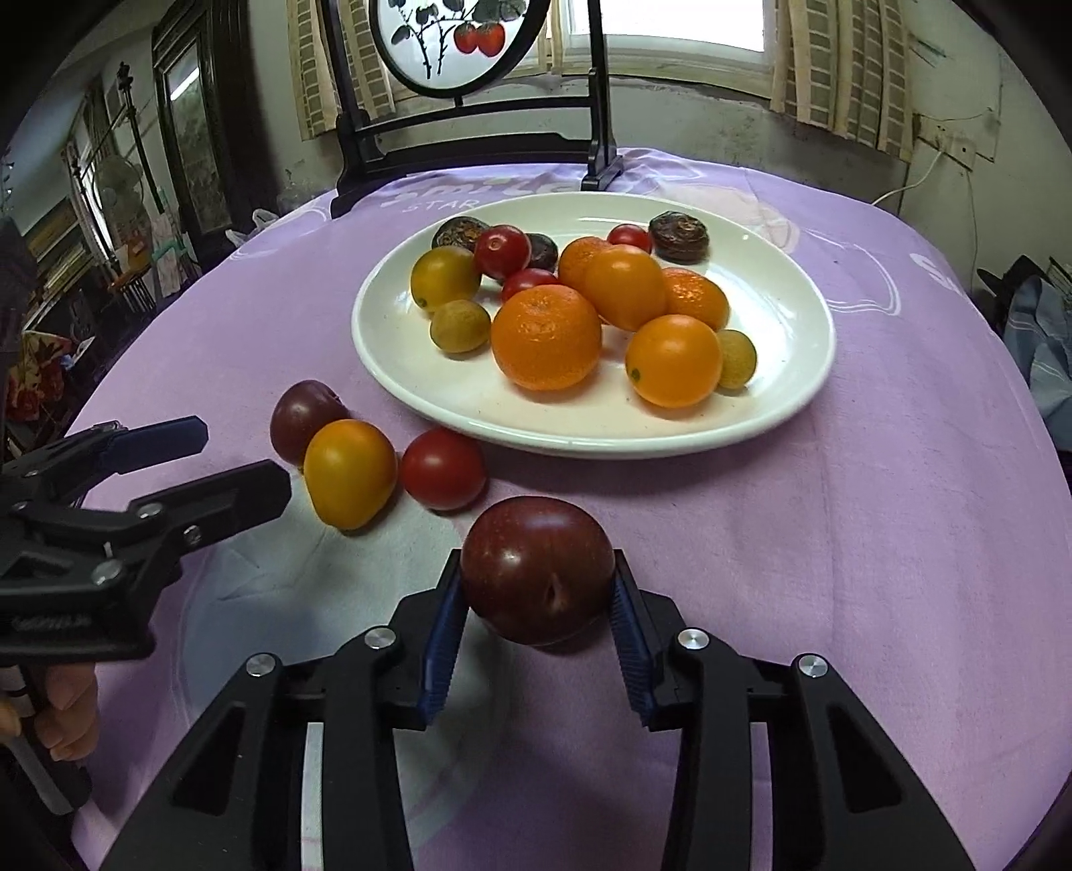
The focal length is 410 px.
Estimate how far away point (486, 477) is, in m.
0.160
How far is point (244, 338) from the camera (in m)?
0.259
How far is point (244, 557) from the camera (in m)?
0.146
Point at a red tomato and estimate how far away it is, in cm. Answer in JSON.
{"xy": [444, 467], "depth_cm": 13.8}
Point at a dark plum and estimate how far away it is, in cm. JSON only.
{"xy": [538, 578], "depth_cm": 9.6}
